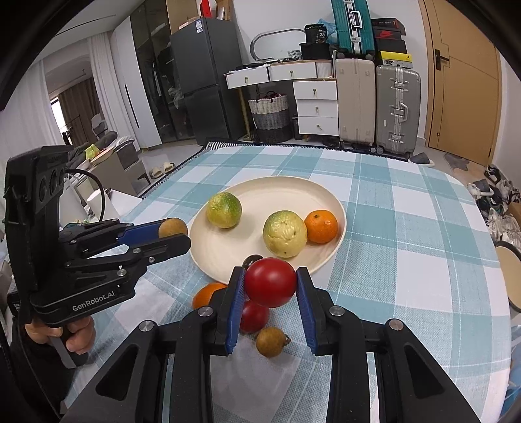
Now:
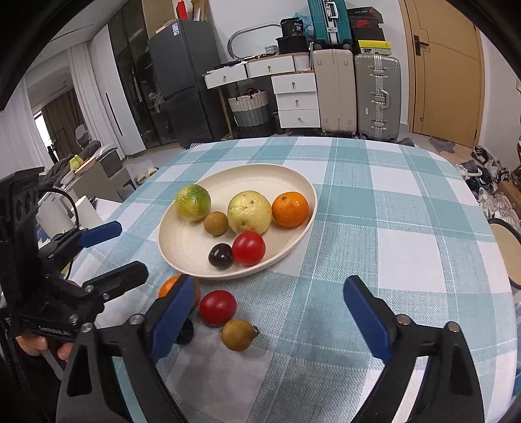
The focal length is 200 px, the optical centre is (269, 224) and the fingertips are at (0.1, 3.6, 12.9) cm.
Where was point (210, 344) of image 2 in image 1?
[242, 349]
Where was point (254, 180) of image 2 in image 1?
[283, 192]
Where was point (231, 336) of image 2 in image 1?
[266, 343]
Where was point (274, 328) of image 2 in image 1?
[302, 337]
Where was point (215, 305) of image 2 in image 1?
[251, 312]
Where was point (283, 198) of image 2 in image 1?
[316, 217]
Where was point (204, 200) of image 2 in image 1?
[236, 209]
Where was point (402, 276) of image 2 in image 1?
[415, 295]
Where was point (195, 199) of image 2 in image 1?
[228, 208]
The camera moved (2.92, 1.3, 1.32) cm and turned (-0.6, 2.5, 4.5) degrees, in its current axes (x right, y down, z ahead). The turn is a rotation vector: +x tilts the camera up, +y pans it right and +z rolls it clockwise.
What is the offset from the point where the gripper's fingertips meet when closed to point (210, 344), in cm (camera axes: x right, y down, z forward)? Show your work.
Same point in image 1: (242, 349)
Lens distortion: too large to triangulate
Depth by eye ≈ 15.5 cm
Right of the camera ≈ -5.4 cm
Down from the camera ≈ 11.1 cm
From the fingertips = (right, down, depth) − fingertips = (-5.4, 11.1, 15.5) − (0.1, 3.6, 12.9) = (-5.5, 7.5, 2.6) cm
Would the fingertips close on that exact spot? no
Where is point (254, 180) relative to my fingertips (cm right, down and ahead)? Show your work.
Same point in image 1: (283, 192)
Lens distortion: small
Corrected for the turn = (283, 192) rotated by (0.6, -2.5, -4.5) degrees = (272, 189)
Shift in x = 272 − 254 = 18 px
Pixels from centre = 272 − 269 = 3 px
Depth = (focal length × move right − pixels from centre × move ahead) / shift = (200 × 2.92 − 3 × 1.32) / 18 = (584 − 3.96) / 18 = 580.04 / 18 = 32.2 cm
Right of the camera = (x − centre x) × depth / focal length = (254 − 269) × 32.2 / 200 = -2.4 cm
Down from the camera = (y − centre y) × depth / focal length = (180 − 224) × 32.2 / 200 = -7.1 cm
From the fingertips = (right, down, depth) − fingertips = (-2.4, -7.1, 32.2) − (0.1, 3.6, 12.9) = (-2.5, -10.7, 19.3) cm
Would the fingertips close on that exact spot? no
